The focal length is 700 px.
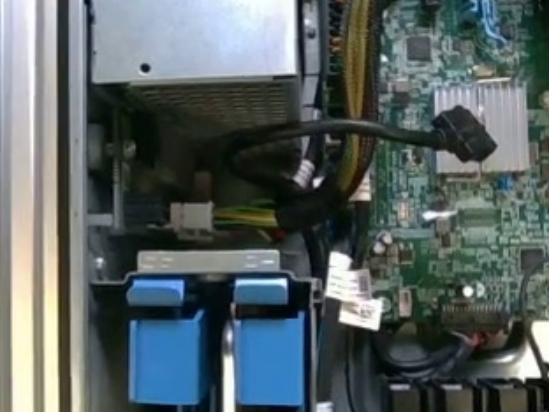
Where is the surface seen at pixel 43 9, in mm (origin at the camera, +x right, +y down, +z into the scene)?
(-131, -111, 392)

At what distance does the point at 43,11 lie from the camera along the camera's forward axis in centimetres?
39.2

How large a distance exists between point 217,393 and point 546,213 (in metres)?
0.205

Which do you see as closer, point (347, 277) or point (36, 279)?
point (347, 277)

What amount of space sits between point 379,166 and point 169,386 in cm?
18.2

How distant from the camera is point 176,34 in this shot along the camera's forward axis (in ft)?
0.692

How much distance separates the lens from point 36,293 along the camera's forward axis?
377mm

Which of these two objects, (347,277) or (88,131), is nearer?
(88,131)

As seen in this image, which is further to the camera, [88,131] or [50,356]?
[50,356]

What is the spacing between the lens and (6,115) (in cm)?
38.8

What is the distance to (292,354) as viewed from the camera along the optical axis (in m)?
0.211

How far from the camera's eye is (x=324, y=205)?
0.927 ft

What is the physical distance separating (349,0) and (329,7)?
0.066 metres

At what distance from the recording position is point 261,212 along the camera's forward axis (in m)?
0.284

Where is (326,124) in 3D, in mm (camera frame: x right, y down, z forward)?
(19, -30, 264)

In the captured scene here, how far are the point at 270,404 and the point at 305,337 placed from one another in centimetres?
2.3

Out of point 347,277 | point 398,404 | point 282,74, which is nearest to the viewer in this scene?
point 282,74

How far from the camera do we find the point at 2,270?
38.0 centimetres

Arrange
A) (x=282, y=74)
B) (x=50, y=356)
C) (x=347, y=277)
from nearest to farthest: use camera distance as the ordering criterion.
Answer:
(x=282, y=74)
(x=347, y=277)
(x=50, y=356)

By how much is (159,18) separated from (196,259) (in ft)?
0.244

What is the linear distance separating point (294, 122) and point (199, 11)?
70mm

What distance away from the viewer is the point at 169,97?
22.9 centimetres

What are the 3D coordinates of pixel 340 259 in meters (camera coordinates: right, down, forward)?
(0.028, 0.023, 0.293)
